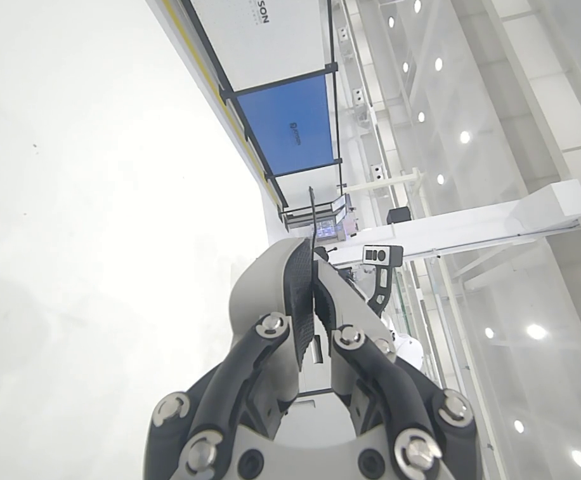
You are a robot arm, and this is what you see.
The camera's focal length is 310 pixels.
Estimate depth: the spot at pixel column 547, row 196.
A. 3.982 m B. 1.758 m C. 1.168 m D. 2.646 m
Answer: D
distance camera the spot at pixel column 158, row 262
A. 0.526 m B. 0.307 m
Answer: B
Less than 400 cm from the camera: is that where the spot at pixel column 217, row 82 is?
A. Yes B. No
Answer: A
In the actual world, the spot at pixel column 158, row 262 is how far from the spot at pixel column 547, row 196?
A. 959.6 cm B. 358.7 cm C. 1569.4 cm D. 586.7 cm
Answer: B
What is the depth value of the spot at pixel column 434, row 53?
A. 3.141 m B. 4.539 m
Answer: B
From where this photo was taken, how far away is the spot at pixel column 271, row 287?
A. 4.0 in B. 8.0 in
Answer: A
